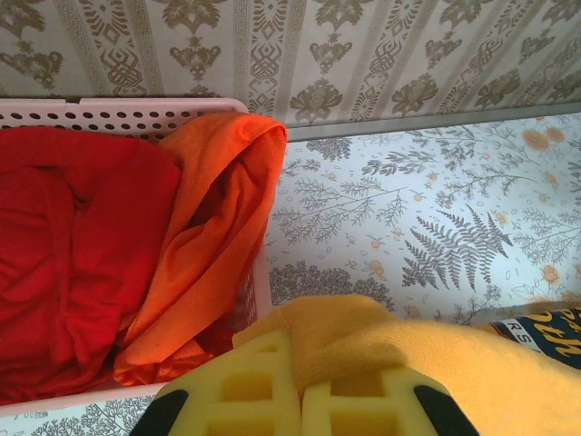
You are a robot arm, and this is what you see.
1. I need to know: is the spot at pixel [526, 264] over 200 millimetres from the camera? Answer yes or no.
Yes
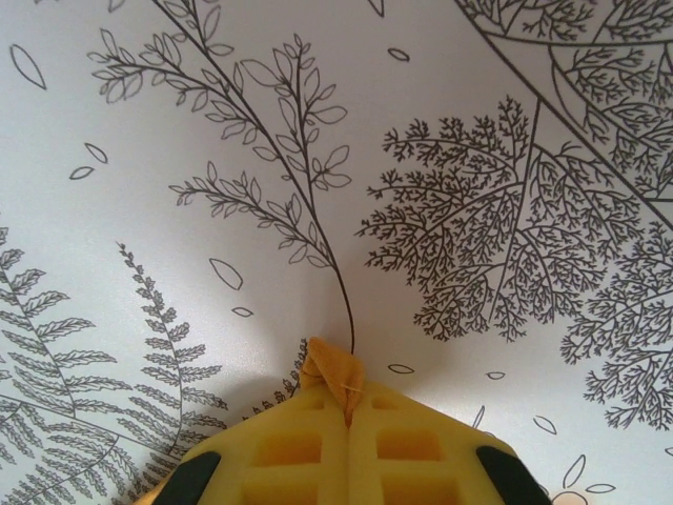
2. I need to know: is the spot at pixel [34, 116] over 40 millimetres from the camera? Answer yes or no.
Yes
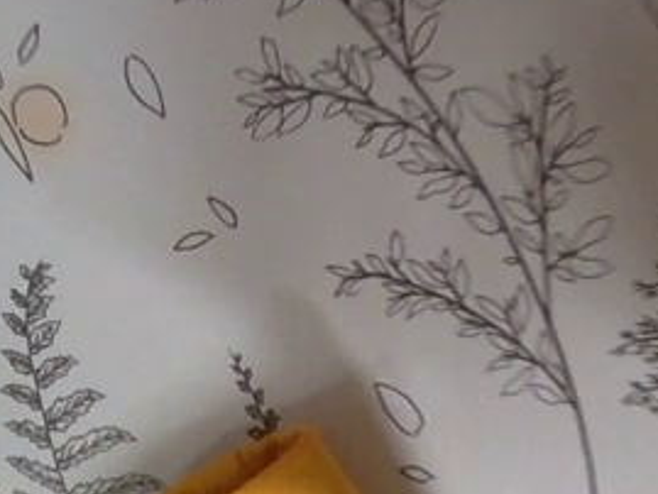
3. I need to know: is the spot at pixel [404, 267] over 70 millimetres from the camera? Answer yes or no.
Yes
